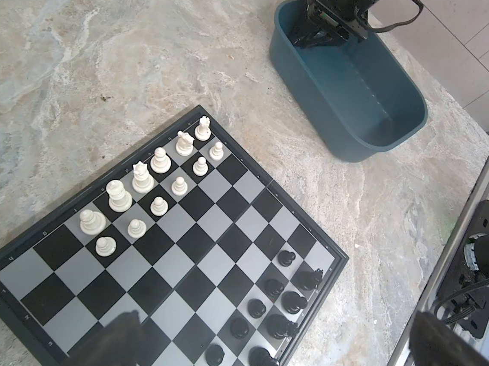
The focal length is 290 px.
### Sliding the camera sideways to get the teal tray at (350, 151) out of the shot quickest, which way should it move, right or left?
Left

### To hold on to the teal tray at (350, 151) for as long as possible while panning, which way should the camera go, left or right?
Right

